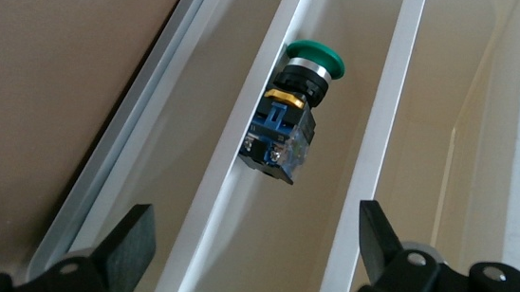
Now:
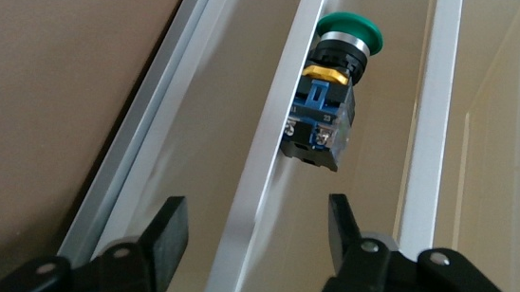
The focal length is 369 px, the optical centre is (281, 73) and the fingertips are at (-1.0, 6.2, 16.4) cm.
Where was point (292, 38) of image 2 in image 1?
[257, 64]
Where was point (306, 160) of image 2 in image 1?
[265, 172]
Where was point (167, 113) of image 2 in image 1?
[146, 124]
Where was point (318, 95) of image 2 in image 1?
[276, 116]
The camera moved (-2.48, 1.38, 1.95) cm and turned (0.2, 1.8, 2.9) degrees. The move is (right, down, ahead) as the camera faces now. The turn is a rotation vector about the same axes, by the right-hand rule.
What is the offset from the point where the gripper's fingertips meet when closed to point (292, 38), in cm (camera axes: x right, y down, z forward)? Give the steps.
Same point in image 1: (257, 64)
Lens distortion: small
Without the rotation = (257, 64) rotated by (-0.2, -1.8, -2.9) degrees = (245, 67)
Disparity in x = 245 − 292 = -47 px
Pixels from centre = 245 − 281 = -36 px
Depth = (focal length × move right − pixels from centre × move ahead) ÷ disparity = (369 × (-2.48) − (-36) × 1.95) ÷ (-47) = (-915.12 − (-70.2)) ÷ (-47) = -844.92 ÷ (-47) = 18.0 cm
Right of the camera = (x − centre x) × depth ÷ focal length = (292 − 281) × 18.0 ÷ 369 = 0.5 cm
Down from the camera = (y − centre y) × depth ÷ focal length = (38 − 73) × 18.0 ÷ 369 = -1.7 cm
Offset = (right, down, depth) − fingertips = (0.5, -1.7, 18.0) − (-1.0, 6.2, 16.4) = (1.5, -7.9, 1.6) cm
Between the fingers? no
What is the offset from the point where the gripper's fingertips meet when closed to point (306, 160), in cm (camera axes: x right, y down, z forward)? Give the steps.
Same point in image 1: (265, 172)
Lens distortion: small
Without the rotation = (265, 172) rotated by (-0.2, -1.8, -2.9) degrees = (258, 175)
Disparity in x = 258 − 306 = -48 px
Pixels from centre = 258 − 281 = -23 px
Depth = (focal length × move right − pixels from centre × move ahead) ÷ disparity = (369 × (-2.48) − (-23) × 1.95) ÷ (-48) = (-915.12 − (-44.85)) ÷ (-48) = -870.27 ÷ (-48) = 18.1 cm
Right of the camera = (x − centre x) × depth ÷ focal length = (306 − 281) × 18.1 ÷ 369 = 1.2 cm
Down from the camera = (y − centre y) × depth ÷ focal length = (160 − 73) × 18.1 ÷ 369 = 4.3 cm
Offset = (right, down, depth) − fingertips = (1.2, 4.3, 18.1) − (-1.0, 6.2, 16.4) = (2.2, -1.9, 1.7) cm
Between the fingers? no
